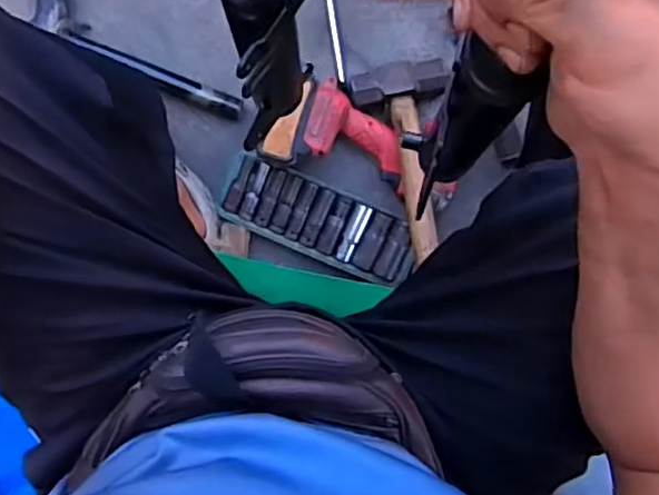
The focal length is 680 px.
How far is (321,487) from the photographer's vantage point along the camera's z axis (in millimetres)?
396

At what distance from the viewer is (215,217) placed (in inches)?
35.10

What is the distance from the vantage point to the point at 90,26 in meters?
0.890

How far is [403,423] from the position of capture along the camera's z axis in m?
0.491

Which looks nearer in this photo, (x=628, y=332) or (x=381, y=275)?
(x=628, y=332)

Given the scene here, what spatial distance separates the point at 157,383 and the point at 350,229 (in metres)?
0.480

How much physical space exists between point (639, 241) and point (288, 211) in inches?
25.10

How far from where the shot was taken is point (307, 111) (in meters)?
0.829

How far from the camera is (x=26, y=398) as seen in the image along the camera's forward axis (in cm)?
50.6

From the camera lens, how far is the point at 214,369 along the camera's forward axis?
0.443m

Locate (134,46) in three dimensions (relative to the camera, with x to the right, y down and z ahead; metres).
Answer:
(-0.264, -0.272, 0.912)

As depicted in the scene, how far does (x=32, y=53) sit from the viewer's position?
441mm

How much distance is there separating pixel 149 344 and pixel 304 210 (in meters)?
0.421

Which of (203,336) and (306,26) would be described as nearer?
(203,336)

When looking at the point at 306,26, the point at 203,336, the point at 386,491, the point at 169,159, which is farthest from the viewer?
the point at 306,26

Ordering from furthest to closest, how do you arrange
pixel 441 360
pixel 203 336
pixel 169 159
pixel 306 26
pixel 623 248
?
1. pixel 306 26
2. pixel 169 159
3. pixel 441 360
4. pixel 203 336
5. pixel 623 248

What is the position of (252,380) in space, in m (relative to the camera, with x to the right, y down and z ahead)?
(-0.052, 0.090, 0.450)

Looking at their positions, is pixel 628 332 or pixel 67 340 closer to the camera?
pixel 628 332

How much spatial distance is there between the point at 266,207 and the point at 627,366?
0.620 m

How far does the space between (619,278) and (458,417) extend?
0.210 m

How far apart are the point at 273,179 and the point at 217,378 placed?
485 mm

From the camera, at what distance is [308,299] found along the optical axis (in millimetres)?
699

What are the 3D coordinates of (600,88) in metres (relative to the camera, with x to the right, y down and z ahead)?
(0.087, -0.051, 0.222)
